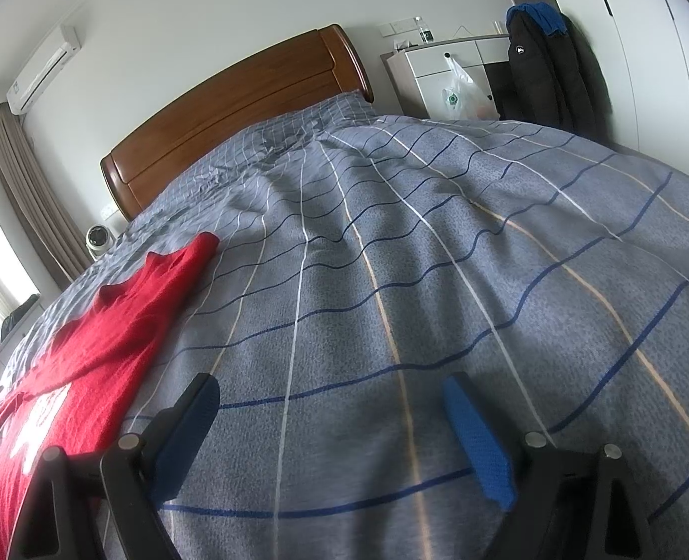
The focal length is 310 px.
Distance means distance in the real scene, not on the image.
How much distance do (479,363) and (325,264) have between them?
0.13 m

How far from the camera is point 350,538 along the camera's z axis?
0.07 meters

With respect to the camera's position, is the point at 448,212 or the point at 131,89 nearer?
the point at 448,212

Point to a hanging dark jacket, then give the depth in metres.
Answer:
(545, 69), 0.958 metres

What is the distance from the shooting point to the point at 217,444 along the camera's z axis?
0.356ft

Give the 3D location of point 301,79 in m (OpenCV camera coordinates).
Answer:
(-0.227, -1.129, 1.452)

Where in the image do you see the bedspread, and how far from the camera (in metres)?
(426, 274), 0.157 metres

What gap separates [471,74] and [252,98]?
1183mm

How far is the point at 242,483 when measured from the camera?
0.301 ft

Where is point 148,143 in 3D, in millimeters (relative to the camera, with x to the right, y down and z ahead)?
(-1216, -876, 1513)

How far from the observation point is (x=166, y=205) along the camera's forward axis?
129.2cm

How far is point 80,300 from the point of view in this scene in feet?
1.66

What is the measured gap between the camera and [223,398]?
0.429ft

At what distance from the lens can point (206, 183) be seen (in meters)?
1.20

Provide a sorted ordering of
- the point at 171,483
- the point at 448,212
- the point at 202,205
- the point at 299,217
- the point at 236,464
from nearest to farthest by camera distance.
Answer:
the point at 171,483, the point at 236,464, the point at 448,212, the point at 299,217, the point at 202,205

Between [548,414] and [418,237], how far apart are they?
0.428 feet

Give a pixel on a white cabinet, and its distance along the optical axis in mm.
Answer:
[446,69], 1183 mm

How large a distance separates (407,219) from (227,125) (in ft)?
5.60

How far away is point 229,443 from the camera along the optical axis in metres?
0.11

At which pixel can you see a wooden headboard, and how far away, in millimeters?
(236, 109), 1485 millimeters

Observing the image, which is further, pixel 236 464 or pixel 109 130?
pixel 109 130
